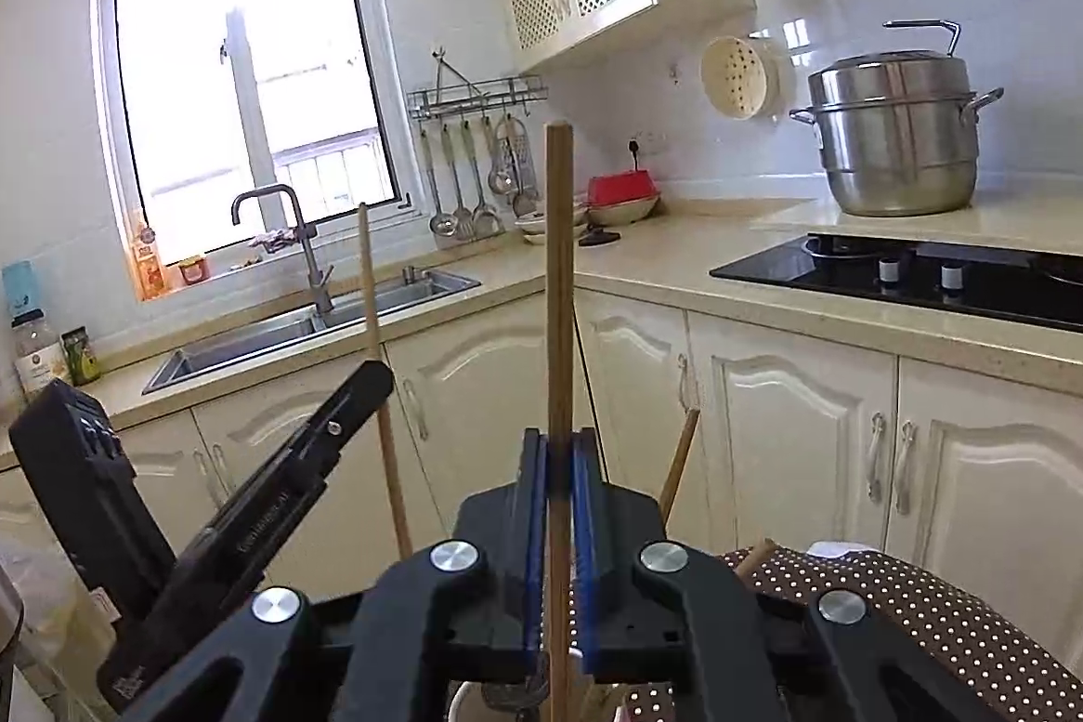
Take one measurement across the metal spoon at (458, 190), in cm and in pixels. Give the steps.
Physical span: about 34.0 cm
Opposite edges: (450, 131), (465, 241)
Span in the image = sqrt((465 - 450)^2 + (241 - 131)^2) = 111 px
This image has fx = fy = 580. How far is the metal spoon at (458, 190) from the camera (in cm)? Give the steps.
Distance = focal length * physical span / span in the image = 580 * 34.0 / 111 = 177.7 cm
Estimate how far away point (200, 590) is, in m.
0.125
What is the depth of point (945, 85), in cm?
63.8
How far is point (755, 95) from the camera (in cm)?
127.8
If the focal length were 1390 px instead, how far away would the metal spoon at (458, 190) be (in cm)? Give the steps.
Distance = focal length * physical span / span in the image = 1390 * 34.0 / 111 = 425.8 cm
